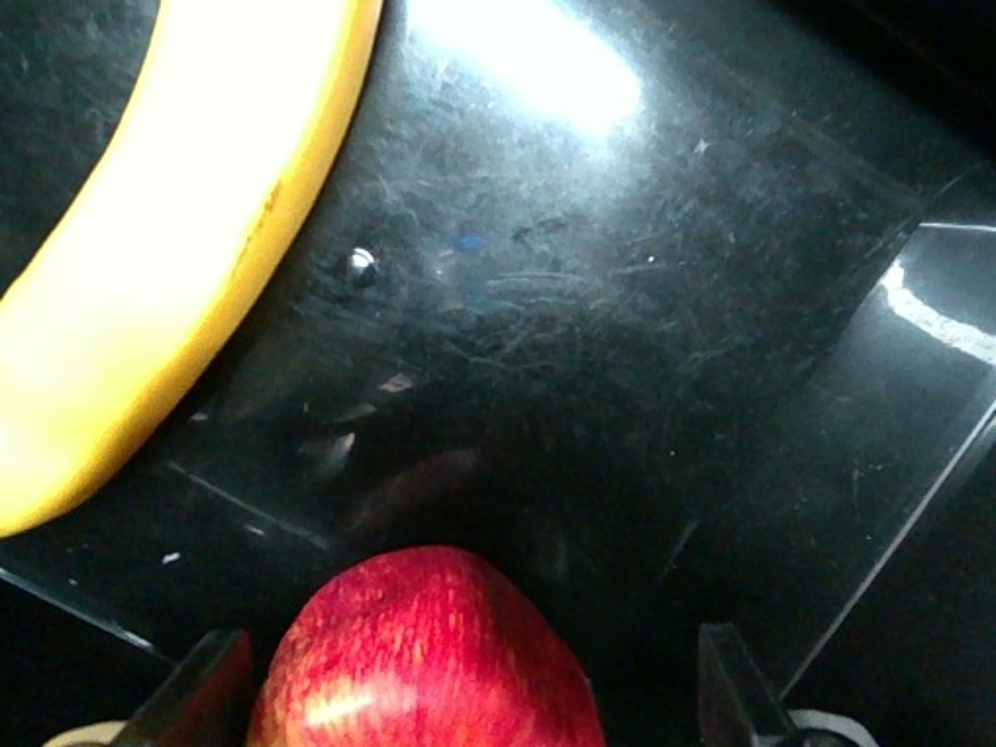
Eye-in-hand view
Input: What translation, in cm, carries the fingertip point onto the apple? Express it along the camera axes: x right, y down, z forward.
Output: (-0.7, -0.6, -3.9)
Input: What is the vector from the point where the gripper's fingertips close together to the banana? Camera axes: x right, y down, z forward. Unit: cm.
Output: (-5.1, -8.6, -3.0)
